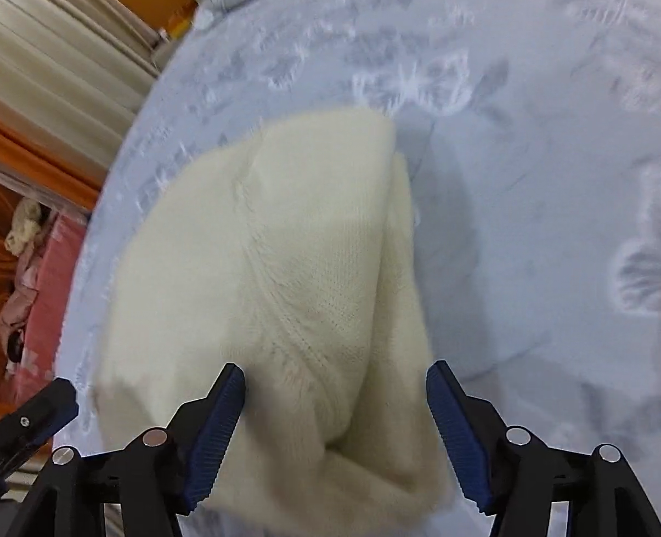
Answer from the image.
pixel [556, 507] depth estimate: 10.0 centimetres
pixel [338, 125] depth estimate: 18.1 centimetres
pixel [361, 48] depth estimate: 31.7 centimetres
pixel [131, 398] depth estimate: 16.1 centimetres
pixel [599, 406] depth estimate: 10.9 centimetres
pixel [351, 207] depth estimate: 14.9 centimetres
